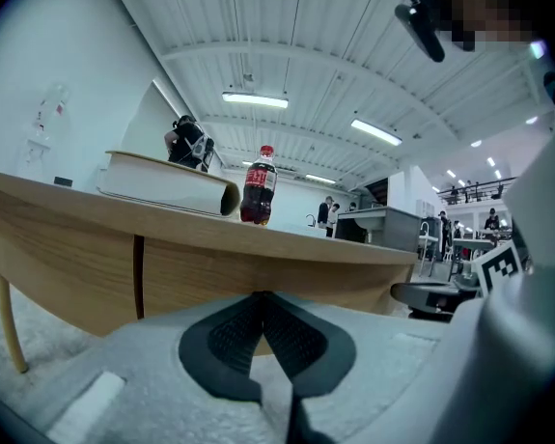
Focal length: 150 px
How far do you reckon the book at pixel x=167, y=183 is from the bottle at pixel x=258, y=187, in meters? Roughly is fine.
0.15
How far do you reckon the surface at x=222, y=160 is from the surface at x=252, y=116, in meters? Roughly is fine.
2.78
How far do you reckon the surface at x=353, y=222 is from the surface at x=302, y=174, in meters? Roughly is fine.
4.31
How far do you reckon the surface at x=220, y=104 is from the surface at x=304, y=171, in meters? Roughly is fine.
3.69
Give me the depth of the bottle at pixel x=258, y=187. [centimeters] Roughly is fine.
25
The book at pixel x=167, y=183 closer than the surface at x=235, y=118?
yes
